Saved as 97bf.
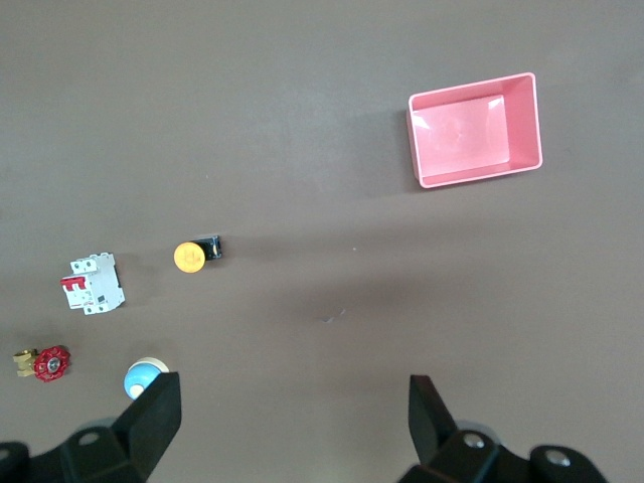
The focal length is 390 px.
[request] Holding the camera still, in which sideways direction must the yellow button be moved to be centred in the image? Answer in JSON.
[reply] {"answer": "right"}
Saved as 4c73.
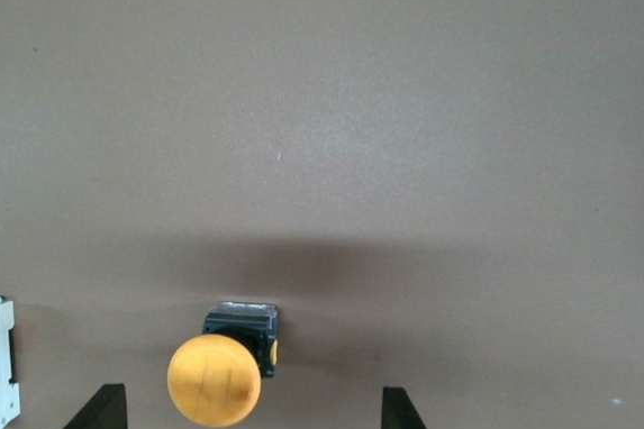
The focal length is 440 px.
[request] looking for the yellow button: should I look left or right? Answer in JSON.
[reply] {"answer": "left"}
